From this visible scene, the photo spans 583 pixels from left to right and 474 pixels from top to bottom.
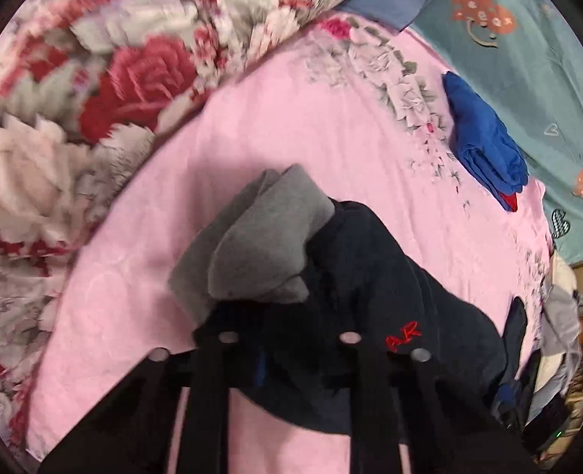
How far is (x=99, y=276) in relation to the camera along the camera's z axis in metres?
0.112

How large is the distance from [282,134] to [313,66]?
0.354 ft

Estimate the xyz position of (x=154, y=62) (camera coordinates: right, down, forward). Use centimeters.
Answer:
(-7.3, -9.4, 8.3)

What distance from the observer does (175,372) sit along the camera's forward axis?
65mm

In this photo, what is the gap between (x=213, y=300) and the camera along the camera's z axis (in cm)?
11.1

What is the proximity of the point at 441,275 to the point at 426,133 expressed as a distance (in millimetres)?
173

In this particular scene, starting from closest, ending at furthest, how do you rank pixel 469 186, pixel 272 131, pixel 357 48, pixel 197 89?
pixel 197 89 < pixel 272 131 < pixel 357 48 < pixel 469 186

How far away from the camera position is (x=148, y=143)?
12.4cm

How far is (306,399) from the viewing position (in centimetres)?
10.2

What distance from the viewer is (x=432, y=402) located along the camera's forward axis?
45 mm

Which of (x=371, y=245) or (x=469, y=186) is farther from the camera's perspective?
(x=469, y=186)

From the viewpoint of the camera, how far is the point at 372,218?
0.144 meters

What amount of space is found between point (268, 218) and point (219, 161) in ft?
0.255

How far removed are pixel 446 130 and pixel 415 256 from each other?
21.1 centimetres

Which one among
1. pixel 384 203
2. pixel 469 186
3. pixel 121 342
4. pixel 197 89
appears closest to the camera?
pixel 121 342

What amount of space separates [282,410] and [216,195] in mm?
140

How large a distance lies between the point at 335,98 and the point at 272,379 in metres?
0.243

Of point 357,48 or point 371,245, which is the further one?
point 357,48

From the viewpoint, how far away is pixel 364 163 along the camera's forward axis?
0.663 ft

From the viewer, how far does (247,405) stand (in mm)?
126

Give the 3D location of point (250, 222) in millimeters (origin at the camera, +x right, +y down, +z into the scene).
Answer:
(-18, -6, 105)

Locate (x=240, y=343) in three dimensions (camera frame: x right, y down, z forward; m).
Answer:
(-0.019, 0.039, 0.079)

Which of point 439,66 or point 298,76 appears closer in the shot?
point 298,76
